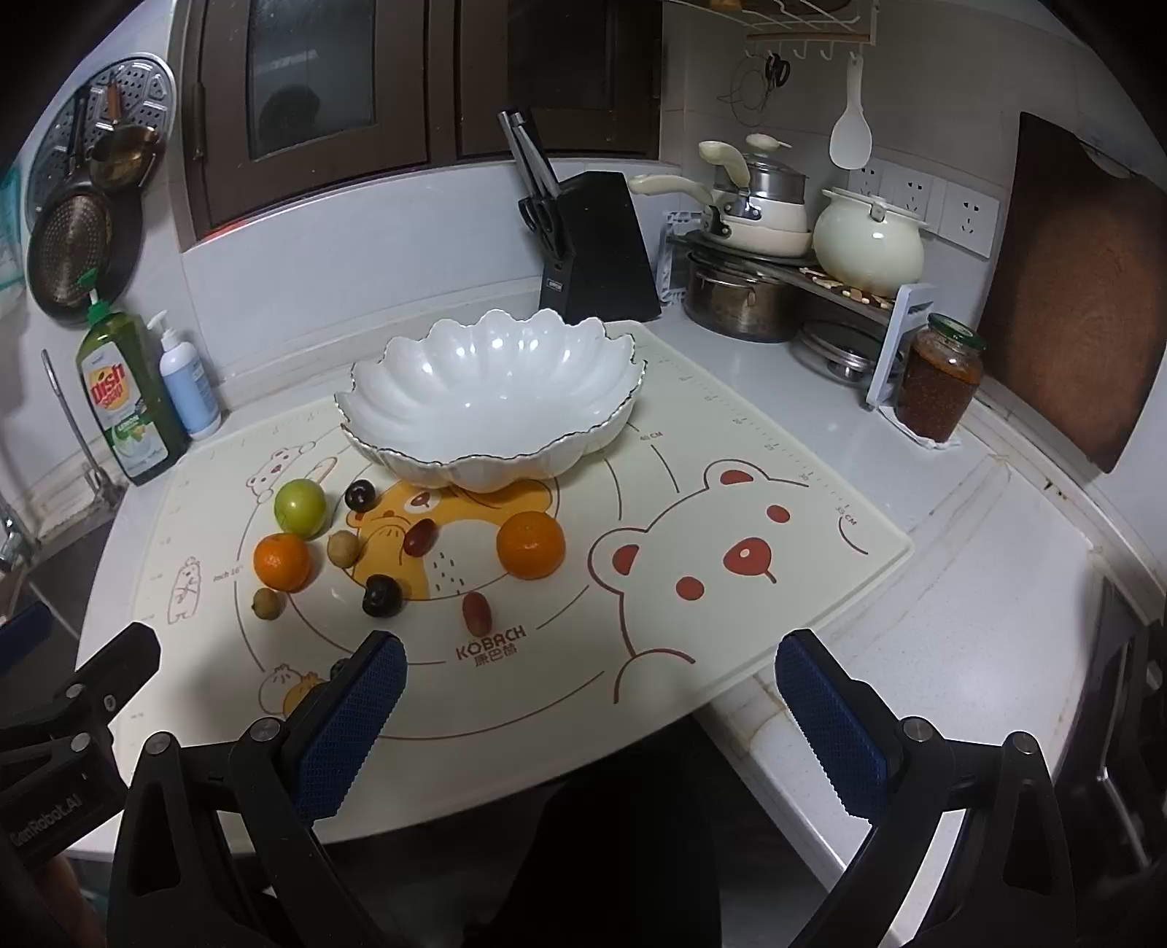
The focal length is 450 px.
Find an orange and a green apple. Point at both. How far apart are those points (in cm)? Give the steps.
Orange: at (529, 545), depth ≈ 28.5 cm
Green apple: at (301, 508), depth ≈ 30.0 cm
Offset in the image plane ≈ 18.7 cm
Depth offset = 30.0 − 28.5 = 1.5 cm
Distance = √(offset in the image plane² + depth offset²) = √(18.7² + 1.5²) = 18.8 cm
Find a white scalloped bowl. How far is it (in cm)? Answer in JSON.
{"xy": [483, 406], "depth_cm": 45.5}
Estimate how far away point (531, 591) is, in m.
0.295
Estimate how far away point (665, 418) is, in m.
0.450
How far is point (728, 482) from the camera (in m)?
0.378
